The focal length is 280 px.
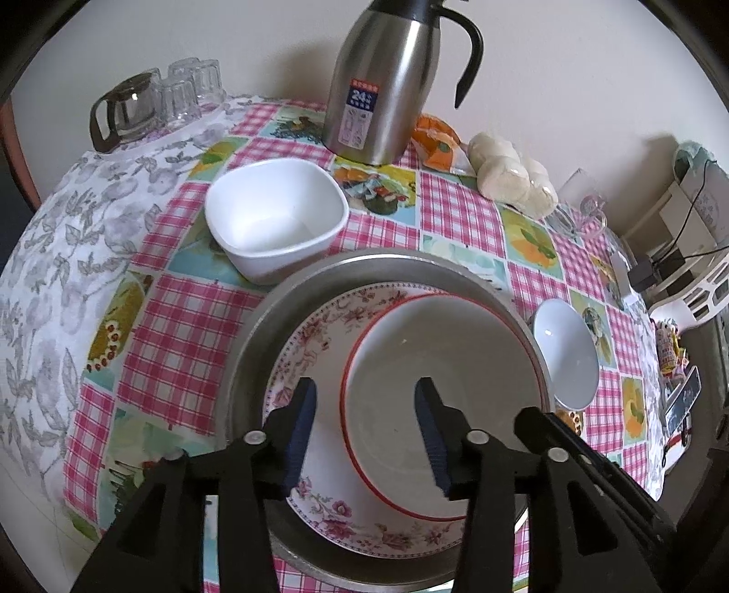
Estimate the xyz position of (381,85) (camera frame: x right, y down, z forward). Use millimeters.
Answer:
(20, -258, 240)

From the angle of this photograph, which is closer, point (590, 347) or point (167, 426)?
point (167, 426)

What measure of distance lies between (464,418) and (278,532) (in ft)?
0.376

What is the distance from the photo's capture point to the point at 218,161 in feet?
0.937

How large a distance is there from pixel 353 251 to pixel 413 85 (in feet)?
0.801

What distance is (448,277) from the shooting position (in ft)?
0.659

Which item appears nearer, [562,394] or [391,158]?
[562,394]

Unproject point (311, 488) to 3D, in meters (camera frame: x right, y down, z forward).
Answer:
(-0.030, 0.102, 0.139)

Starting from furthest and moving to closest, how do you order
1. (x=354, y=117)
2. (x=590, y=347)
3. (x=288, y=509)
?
1. (x=354, y=117)
2. (x=590, y=347)
3. (x=288, y=509)

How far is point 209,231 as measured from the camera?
24.3 centimetres

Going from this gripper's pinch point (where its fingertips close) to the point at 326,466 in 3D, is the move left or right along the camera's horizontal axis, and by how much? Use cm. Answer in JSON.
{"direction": "left", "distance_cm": 2.2}

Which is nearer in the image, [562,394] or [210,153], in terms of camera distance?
[562,394]

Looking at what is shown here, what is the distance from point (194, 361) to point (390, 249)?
0.174m

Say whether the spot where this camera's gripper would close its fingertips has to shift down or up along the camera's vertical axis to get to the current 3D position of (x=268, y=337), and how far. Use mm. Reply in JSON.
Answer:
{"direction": "up", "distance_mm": 21}

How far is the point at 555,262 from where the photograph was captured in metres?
0.349

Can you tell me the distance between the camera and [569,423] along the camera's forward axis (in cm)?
24.0

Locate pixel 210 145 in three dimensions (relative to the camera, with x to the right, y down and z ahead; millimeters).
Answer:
(-219, -240, 303)

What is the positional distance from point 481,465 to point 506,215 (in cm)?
39.5

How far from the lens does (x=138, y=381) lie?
16.8cm

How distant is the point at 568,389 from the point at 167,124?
0.654m

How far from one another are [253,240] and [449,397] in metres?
0.218

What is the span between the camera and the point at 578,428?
0.788 ft

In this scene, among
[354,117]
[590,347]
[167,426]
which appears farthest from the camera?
[354,117]

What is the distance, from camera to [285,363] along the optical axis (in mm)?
154

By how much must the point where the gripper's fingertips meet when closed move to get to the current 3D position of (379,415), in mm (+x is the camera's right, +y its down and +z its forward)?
(11, 29, 37)

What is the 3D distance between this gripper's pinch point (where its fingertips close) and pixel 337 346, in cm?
5.8

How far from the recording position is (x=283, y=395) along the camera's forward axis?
152 millimetres
